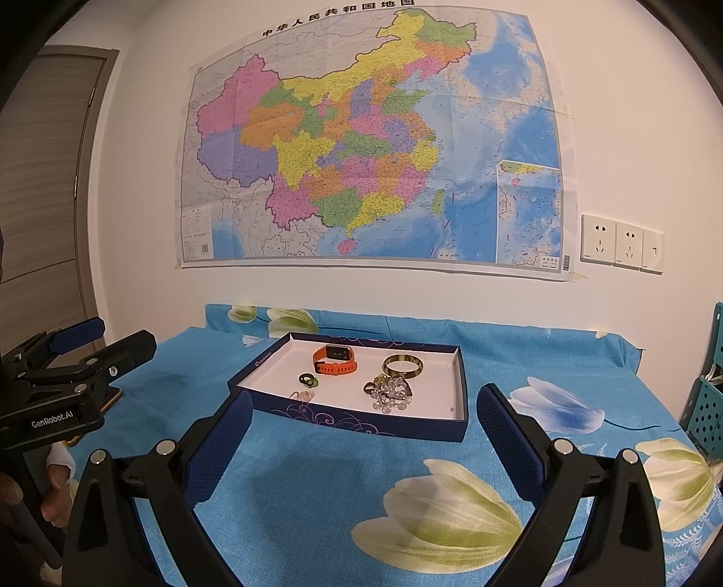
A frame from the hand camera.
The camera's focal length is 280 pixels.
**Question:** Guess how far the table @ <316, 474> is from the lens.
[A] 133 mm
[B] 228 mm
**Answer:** B

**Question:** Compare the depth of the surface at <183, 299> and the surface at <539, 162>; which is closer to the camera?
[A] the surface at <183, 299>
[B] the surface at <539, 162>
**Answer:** B

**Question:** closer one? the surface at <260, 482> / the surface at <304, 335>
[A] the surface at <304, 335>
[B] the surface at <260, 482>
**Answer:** B

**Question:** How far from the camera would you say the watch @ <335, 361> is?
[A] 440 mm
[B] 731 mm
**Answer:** A

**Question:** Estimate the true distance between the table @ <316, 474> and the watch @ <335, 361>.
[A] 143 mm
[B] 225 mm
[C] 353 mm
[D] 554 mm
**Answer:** B

